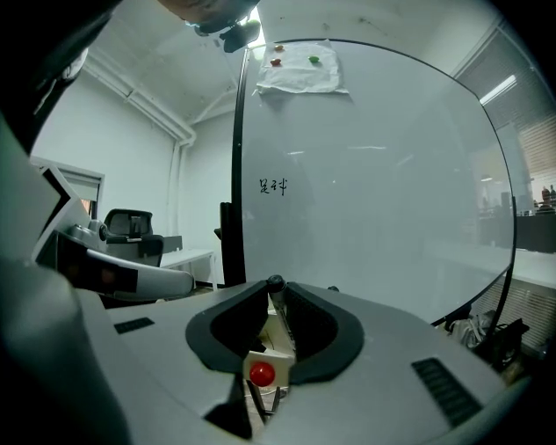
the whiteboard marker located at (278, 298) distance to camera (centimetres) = 10.7
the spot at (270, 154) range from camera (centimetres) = 22.1
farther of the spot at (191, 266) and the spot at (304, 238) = spot at (191, 266)
